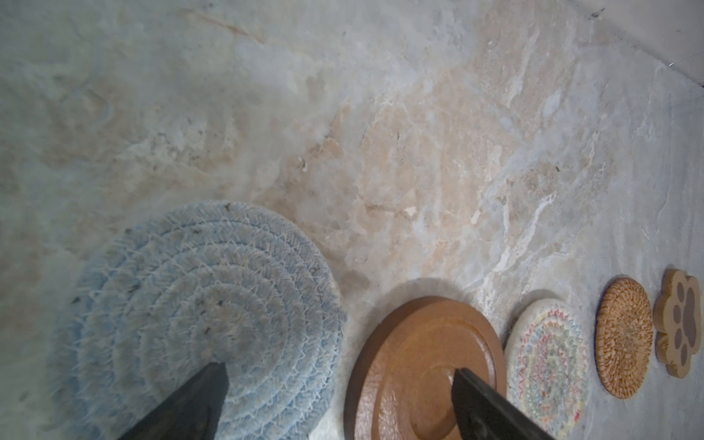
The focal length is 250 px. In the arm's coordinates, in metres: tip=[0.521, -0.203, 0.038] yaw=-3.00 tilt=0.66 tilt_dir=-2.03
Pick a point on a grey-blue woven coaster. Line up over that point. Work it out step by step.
Grey-blue woven coaster: pixel (198, 301)
Spot straight below the gripper: (314, 348)
Error right in the image ≈ -0.050 m
Error up in the image ≈ 0.027 m
Image right, in the arm's axes = (cos(yaw), sin(yaw)) = (cos(-3.00), sin(-3.00)) = (-0.990, -0.141)
Image up, in the arm's axes = (-sin(yaw), cos(yaw)) = (0.141, -0.990)
Move = error right · image right + error up · image up = -0.050 · (-0.990, -0.141) + 0.027 · (0.141, -0.990) = (0.053, -0.020) m
New position = tip + move = (0.521, -0.203) + (0.053, -0.020) = (0.574, -0.223) m
Distance to move = √(0.053² + (-0.020)²) = 0.057 m
Lined up before the move (within 0.02 m)? 0.057 ≥ 0.02, so no
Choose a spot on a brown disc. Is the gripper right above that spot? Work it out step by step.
Brown disc: pixel (426, 362)
Spot straight below the gripper: (314, 348)
Error right in the image ≈ 0.063 m
Error up in the image ≈ -0.014 m
Image right, in the arm's axes = (cos(yaw), sin(yaw)) = (cos(-3.00), sin(-3.00)) = (-0.990, -0.141)
Image up, in the arm's axes = (-sin(yaw), cos(yaw)) = (0.141, -0.990)
Move = error right · image right + error up · image up = 0.063 · (-0.990, -0.141) + (-0.014) · (0.141, -0.990) = (-0.064, 0.005) m
New position = tip + move = (0.521, -0.203) + (-0.064, 0.005) = (0.457, -0.198) m
Distance to move = √((-0.064)² + 0.005²) = 0.064 m
Lined up (within 0.02 m)? 0.064 ≥ 0.02, so no
